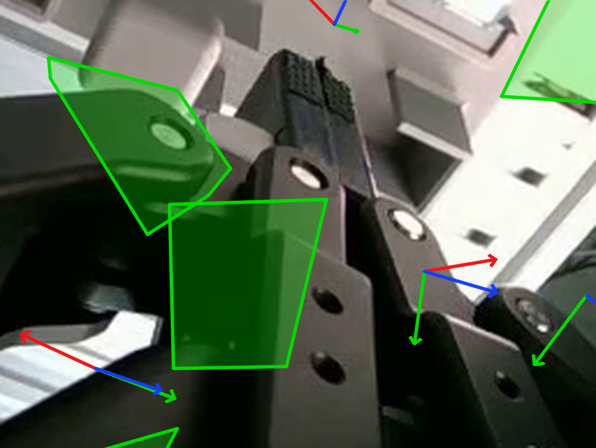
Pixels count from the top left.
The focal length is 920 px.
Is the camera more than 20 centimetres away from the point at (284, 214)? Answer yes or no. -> No.
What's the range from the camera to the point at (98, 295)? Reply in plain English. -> Roughly 11.0 centimetres.
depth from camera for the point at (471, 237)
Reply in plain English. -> I'd say 44.6 centimetres.
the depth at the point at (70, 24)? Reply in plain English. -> It's 36.7 centimetres away.
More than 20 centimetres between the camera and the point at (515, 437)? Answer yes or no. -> No.
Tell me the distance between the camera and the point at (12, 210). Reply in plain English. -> Estimated at 9.3 centimetres.
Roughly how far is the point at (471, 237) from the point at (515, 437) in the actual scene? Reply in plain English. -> It comes to 36.1 centimetres.
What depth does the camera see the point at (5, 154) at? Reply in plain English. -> 9.5 centimetres or so.
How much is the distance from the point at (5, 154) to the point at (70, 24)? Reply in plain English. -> Somewhere around 28.8 centimetres.
